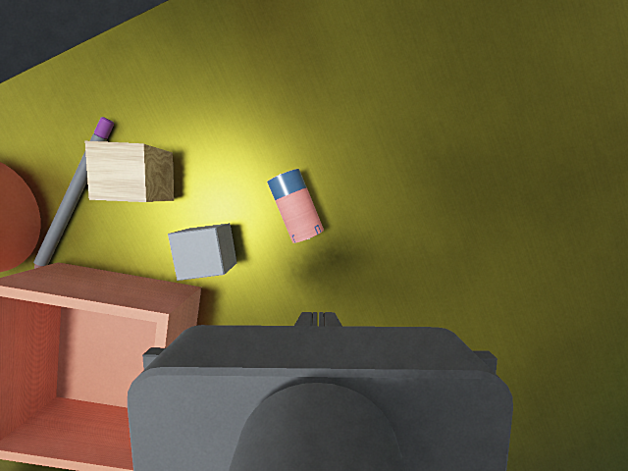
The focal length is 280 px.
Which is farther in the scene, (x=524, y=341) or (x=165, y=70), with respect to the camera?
(x=524, y=341)

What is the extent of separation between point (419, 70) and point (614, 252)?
221 mm

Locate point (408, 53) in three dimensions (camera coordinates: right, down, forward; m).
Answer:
(0.071, -0.136, 0.207)

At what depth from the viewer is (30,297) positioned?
17.7cm

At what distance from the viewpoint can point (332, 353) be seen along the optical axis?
7.9 cm

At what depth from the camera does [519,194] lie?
0.730 ft

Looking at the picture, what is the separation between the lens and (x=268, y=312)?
236mm

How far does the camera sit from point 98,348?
0.24m

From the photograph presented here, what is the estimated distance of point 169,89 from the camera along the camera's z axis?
209 mm

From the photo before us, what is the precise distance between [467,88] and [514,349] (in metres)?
0.22

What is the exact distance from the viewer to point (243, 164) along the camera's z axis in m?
0.22

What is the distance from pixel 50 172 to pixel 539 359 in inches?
17.20

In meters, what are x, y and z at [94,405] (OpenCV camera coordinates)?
(-0.191, 0.148, 0.240)

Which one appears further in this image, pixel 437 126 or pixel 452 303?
pixel 452 303

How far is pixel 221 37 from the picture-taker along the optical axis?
0.20 meters

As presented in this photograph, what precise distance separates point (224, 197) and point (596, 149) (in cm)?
29.7

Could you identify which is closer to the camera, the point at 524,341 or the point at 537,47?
the point at 537,47
